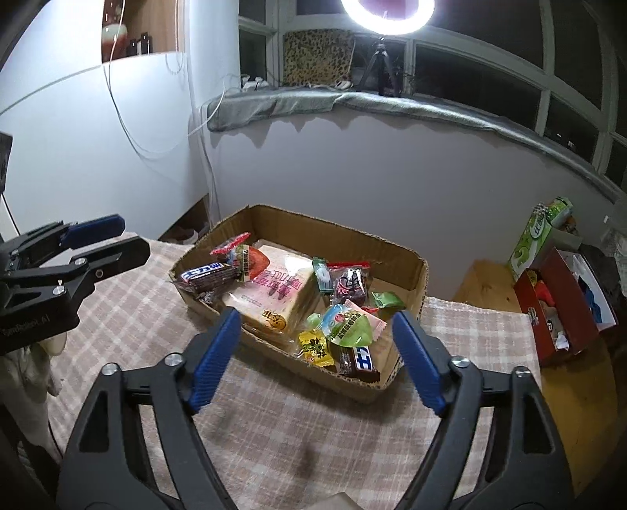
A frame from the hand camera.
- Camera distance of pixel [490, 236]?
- Looks like 61.9 cm.
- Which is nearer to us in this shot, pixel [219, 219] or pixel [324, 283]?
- That would be pixel [324, 283].
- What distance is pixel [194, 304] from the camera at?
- Approximately 23.5 cm.
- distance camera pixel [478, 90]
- The camera is 86.5 cm from pixel [478, 90].
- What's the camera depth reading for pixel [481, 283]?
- Depth: 62.2 cm.
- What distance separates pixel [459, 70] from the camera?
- Pixel [459, 70] sits about 83.7 cm away.
